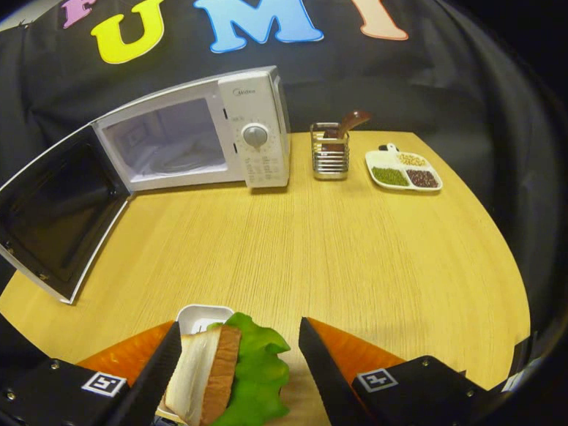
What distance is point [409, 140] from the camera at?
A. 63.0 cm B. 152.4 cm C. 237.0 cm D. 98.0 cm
A
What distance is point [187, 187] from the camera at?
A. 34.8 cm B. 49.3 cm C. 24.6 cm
B
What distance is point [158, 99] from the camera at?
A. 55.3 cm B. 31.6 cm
B
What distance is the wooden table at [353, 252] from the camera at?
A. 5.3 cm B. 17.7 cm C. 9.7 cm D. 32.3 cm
D
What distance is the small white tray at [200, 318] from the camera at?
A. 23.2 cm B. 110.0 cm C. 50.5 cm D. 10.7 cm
A
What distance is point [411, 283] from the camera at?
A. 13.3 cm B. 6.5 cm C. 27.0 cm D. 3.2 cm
C
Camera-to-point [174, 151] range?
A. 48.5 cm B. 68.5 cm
A
